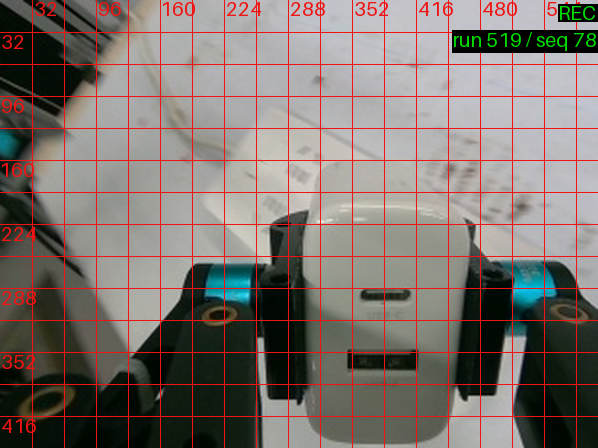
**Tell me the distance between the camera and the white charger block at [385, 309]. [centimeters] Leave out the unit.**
8.0

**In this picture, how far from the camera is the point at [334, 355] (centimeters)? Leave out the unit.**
8.3

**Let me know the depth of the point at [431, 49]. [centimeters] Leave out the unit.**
27.8

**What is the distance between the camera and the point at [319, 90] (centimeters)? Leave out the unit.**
32.0

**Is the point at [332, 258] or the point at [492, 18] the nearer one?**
point at [332, 258]

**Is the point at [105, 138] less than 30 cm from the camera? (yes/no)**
No

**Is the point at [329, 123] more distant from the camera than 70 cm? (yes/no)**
No

